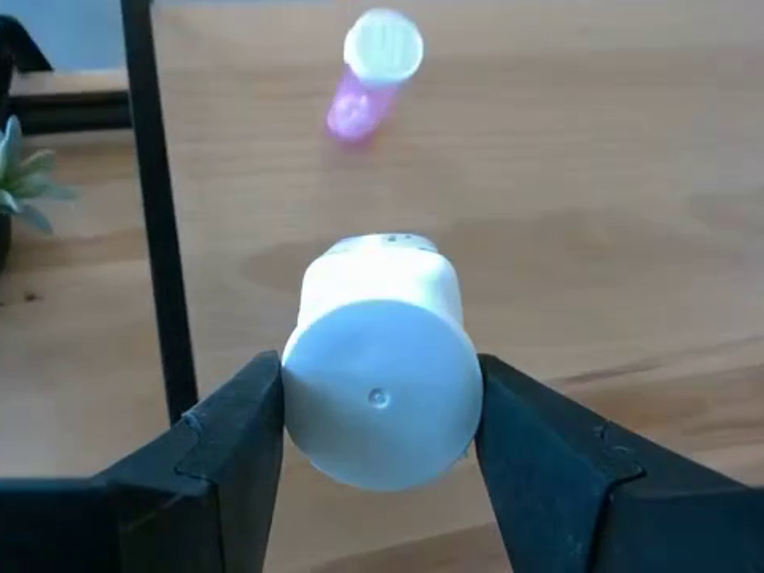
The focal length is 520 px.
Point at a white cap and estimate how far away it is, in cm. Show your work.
Location: (384, 46)
Endpoints: (344, 46), (422, 46)
Size in pixels = 422 - 344 = 78 px
True size ~ 2.8 cm
Distance = focal length * true size / size in pixels = 520 * 2.8 / 78 = 18.7 cm
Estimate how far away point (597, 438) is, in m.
0.070
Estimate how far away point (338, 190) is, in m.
0.235
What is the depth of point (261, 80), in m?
0.235
